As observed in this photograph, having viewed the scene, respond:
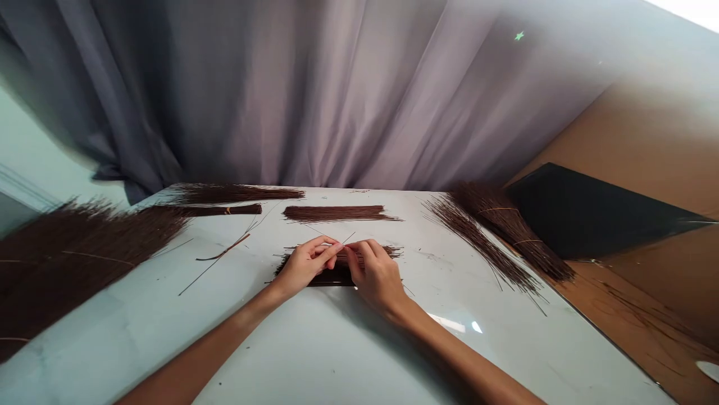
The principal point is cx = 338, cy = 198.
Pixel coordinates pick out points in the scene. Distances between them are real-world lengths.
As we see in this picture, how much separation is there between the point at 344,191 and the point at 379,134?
27.2 cm

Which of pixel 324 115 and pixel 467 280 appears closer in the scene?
pixel 467 280

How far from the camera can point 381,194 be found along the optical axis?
64.1 cm

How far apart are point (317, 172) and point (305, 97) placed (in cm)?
27.5

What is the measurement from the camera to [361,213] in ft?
1.693

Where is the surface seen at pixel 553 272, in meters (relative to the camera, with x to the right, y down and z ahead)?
(0.442, 0.202, 0.361)

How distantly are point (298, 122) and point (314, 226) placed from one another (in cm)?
36.4

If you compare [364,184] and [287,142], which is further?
[364,184]

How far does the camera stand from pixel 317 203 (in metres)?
0.562

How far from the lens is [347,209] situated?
20.72 inches

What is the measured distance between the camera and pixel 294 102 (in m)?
0.434

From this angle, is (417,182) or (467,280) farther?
(417,182)

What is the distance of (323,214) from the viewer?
504mm

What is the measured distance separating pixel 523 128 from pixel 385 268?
0.607 m

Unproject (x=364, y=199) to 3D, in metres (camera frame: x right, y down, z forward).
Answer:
(0.091, 0.001, 0.605)

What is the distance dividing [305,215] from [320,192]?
160 millimetres

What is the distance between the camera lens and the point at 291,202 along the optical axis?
1.829 ft

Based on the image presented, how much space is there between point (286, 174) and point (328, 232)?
0.333 m

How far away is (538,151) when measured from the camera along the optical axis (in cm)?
51.7

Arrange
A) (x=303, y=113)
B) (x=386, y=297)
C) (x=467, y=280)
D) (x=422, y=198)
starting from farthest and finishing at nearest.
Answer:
1. (x=422, y=198)
2. (x=303, y=113)
3. (x=467, y=280)
4. (x=386, y=297)

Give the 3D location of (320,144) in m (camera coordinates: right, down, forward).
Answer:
(-0.051, -0.214, 0.515)

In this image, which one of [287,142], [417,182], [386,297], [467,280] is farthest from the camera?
[417,182]

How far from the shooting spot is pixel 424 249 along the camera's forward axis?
16.42 inches
